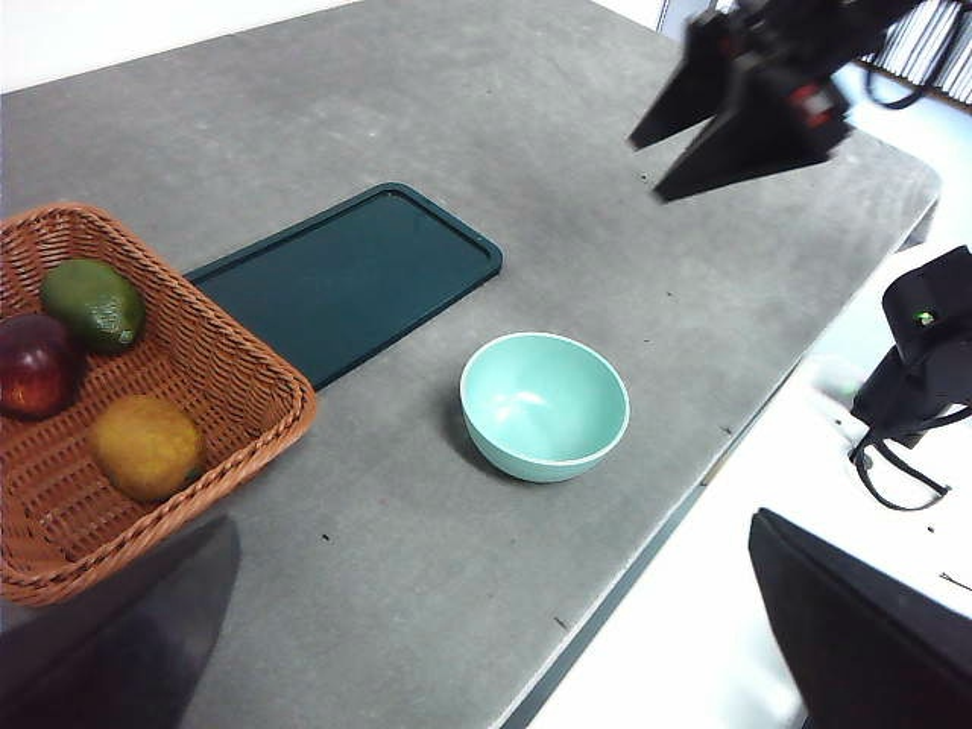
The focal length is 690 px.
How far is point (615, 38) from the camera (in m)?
1.03
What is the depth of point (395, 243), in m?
0.65
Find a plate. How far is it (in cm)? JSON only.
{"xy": [350, 272], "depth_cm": 61.2}
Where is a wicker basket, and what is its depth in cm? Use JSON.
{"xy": [228, 356], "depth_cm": 47.0}
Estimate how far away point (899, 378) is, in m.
0.53
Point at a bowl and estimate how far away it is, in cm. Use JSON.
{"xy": [542, 403], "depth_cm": 53.4}
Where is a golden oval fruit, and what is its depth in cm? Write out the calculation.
Location: (94, 306)
Opposite edges: (55, 267), (135, 339)
Apparent size = sqrt((135 - 55)**2 + (339 - 267)**2) = 108 px
Physical size ~ 7.4 cm
Depth = focal length * physical size / apparent size = 690 * 7.4 / 108 = 47.3 cm
